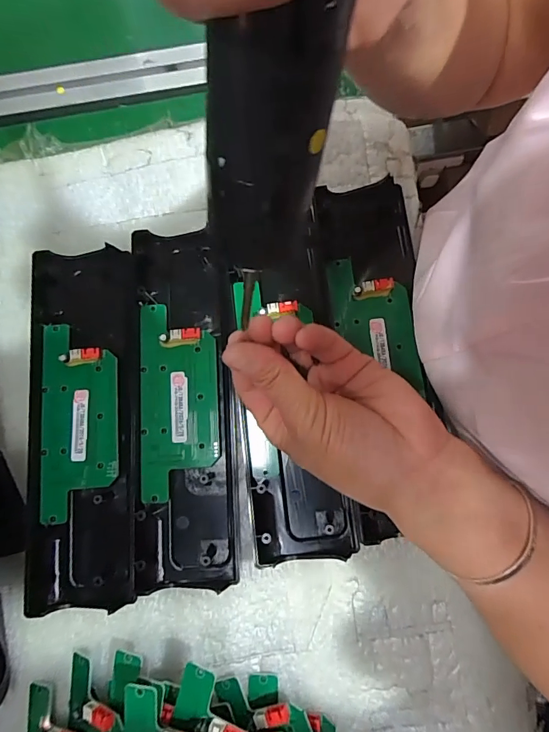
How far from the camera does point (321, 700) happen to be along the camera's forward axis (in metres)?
0.269

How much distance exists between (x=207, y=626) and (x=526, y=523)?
0.207 meters

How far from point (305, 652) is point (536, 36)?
1.265ft

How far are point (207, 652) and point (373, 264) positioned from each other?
289 millimetres

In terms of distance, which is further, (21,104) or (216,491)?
(21,104)

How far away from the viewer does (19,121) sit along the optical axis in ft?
1.185

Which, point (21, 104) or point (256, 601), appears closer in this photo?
point (256, 601)

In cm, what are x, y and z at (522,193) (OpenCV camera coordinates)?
(8.9, -6.2, 15.1)

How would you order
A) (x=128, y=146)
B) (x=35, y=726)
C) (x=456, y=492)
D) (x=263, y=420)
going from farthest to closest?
(x=128, y=146) > (x=35, y=726) > (x=263, y=420) > (x=456, y=492)

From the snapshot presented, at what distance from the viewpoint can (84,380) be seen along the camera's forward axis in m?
0.300

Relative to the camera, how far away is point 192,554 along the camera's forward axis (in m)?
0.284

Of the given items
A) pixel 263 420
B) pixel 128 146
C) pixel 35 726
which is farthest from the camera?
pixel 128 146

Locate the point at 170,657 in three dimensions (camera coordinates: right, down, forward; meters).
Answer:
(-0.069, 0.193, 0.277)

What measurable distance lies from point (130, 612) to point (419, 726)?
0.199 meters

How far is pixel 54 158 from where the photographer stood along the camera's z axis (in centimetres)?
34.3

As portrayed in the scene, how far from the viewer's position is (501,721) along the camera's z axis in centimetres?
25.9

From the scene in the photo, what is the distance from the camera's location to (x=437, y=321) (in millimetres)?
233

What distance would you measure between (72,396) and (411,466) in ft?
0.768

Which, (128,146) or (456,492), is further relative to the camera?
(128,146)

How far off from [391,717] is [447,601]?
80 mm

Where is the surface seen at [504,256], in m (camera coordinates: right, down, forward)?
(0.087, -0.042, 0.159)

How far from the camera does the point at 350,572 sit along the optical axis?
28.1cm

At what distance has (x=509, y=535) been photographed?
199 mm
